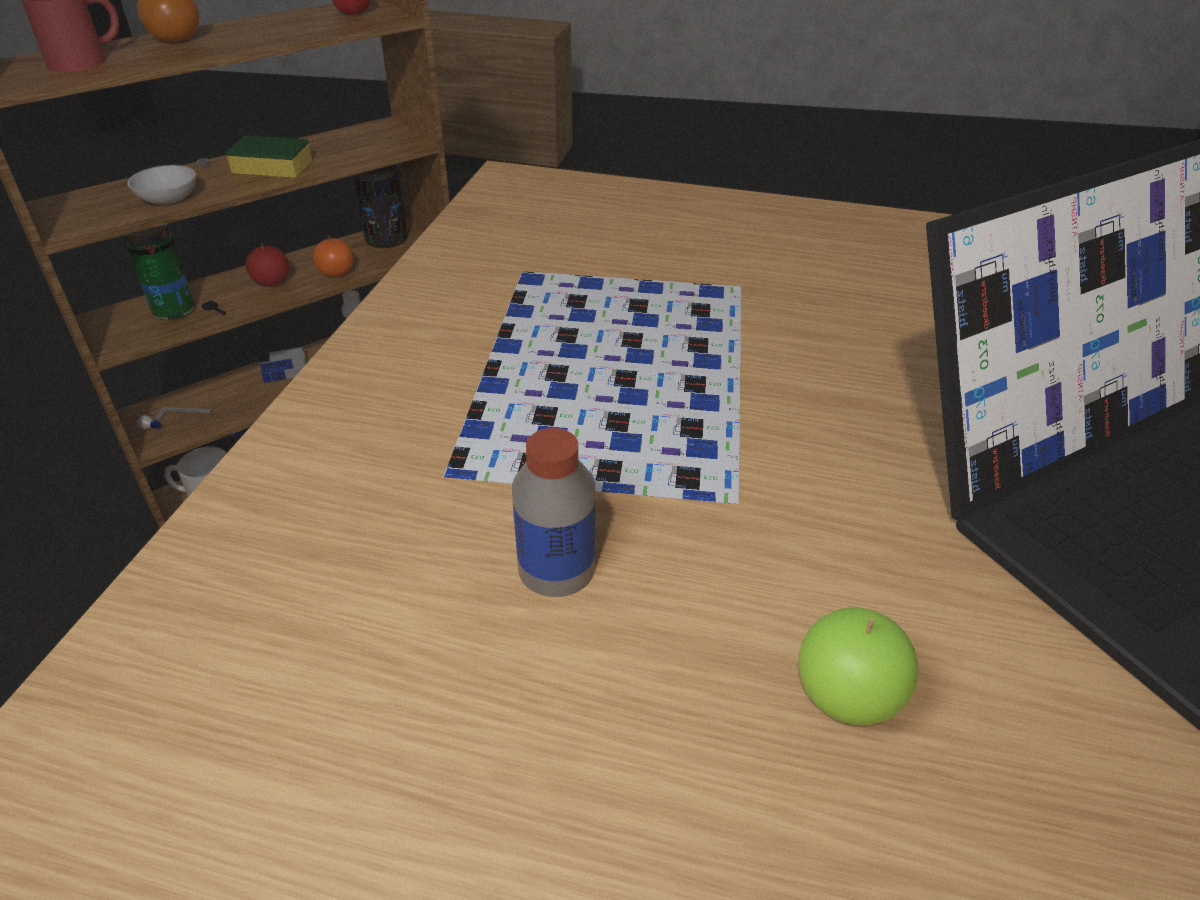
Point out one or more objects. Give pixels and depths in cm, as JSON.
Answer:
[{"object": "bottle", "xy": [554, 515], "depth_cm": 51.1}]

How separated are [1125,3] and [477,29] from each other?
6.837 feet

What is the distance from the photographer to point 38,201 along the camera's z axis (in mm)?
1303

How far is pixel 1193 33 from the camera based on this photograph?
114.87 inches

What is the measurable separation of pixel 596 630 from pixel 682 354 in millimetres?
300

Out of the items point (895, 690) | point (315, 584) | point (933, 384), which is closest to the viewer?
point (895, 690)

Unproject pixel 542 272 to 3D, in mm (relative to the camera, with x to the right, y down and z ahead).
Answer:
(-55, -171, 863)

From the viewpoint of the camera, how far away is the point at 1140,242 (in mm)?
622

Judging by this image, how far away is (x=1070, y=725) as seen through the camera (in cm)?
49.1

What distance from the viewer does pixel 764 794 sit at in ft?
1.508

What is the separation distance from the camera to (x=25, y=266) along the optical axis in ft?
7.646

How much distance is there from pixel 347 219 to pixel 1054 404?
7.461ft

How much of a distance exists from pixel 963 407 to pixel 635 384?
25.6cm

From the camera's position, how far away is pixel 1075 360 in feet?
2.019

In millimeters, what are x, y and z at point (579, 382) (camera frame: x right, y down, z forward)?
(-17, -55, 728)

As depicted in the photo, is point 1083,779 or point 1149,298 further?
point 1149,298

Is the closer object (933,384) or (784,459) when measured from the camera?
(784,459)

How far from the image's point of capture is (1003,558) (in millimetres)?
573
